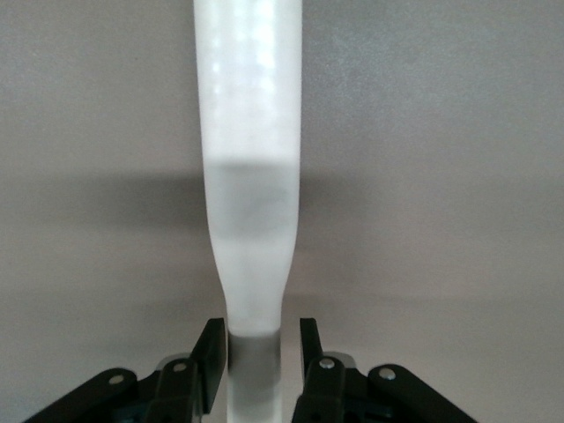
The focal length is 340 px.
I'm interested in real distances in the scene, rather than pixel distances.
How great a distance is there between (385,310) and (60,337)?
19.5 cm

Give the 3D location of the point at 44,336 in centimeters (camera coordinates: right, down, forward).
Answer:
(-14.6, 7.5, 20.6)

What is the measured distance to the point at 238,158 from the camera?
12.7cm

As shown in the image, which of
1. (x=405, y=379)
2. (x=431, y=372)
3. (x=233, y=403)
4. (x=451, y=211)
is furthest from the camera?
(x=431, y=372)

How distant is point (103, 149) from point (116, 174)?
14 millimetres

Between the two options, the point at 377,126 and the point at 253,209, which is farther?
the point at 377,126

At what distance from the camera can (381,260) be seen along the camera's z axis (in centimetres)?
18.6

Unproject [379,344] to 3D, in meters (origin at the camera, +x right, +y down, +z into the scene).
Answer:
(0.056, 0.077, 0.199)

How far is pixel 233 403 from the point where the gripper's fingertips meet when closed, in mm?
31

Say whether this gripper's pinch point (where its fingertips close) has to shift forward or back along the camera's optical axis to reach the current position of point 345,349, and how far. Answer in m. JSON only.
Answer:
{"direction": "forward", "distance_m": 0.037}

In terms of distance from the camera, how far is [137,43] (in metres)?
0.162

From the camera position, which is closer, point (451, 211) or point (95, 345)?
point (451, 211)

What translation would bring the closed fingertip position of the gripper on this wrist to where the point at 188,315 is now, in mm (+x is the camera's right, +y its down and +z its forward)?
(-45, 1, 35)

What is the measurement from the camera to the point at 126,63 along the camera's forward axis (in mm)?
165

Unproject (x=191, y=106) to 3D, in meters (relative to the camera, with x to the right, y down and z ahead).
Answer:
(-0.046, -0.053, 0.169)

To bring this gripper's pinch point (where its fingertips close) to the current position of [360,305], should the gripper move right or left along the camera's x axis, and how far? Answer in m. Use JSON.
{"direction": "right", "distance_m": 0.054}

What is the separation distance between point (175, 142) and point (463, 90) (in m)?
0.144

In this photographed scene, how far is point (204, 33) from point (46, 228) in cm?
14.4

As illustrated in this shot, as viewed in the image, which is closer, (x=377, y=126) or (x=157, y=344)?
(x=377, y=126)

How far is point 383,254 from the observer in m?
0.185

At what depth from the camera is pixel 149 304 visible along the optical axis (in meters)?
0.198

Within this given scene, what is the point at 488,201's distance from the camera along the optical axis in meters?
0.175

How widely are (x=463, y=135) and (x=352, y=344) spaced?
129mm

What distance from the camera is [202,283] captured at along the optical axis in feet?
0.633

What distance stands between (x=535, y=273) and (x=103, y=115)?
0.243 metres

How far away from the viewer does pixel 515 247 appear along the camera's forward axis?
181 mm

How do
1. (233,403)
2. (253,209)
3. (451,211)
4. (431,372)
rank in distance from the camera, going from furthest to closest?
(431,372)
(451,211)
(233,403)
(253,209)
